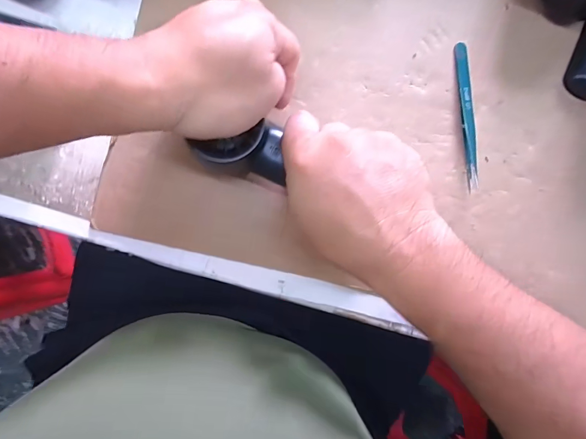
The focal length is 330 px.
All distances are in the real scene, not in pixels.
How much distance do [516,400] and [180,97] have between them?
0.244 meters

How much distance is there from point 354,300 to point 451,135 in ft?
0.562

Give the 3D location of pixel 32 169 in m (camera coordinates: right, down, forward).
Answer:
(-0.212, -0.041, 0.272)

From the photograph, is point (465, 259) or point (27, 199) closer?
point (465, 259)

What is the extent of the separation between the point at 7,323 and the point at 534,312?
1.225 meters

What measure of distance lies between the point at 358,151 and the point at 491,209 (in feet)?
0.558

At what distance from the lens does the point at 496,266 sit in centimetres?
30.5

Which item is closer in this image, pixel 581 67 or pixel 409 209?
pixel 409 209

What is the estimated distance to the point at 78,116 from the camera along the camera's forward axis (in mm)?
155

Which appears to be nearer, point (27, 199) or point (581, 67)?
point (27, 199)

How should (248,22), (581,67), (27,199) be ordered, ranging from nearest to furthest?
1. (248,22)
2. (27,199)
3. (581,67)

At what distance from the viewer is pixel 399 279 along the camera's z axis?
7.97 inches

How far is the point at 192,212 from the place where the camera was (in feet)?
0.965

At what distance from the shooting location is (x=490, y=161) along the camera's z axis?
0.992ft

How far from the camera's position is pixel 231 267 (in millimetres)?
291

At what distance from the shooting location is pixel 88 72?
0.150m

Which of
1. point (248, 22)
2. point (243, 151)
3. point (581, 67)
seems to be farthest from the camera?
point (581, 67)

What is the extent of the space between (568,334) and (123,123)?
264mm

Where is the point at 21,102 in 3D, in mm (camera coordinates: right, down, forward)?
(-111, -48, 136)

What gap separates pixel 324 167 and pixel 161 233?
16.0cm

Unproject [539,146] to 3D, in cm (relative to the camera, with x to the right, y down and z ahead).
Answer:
(22.5, -6.7, 30.5)

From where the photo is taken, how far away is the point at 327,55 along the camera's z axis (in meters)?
0.293

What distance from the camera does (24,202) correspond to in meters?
0.271
